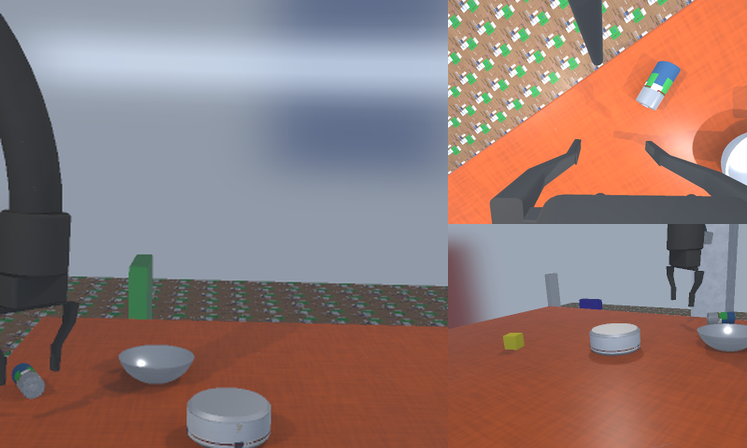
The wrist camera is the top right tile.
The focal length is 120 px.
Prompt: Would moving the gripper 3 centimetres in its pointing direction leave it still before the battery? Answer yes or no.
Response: no

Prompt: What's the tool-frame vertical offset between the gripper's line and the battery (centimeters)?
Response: According to the wrist camera, the battery sits relative to the claw's center line at 6.0 centimetres up.

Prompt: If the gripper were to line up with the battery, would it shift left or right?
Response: The side of the gripper that the battery is on is the right.

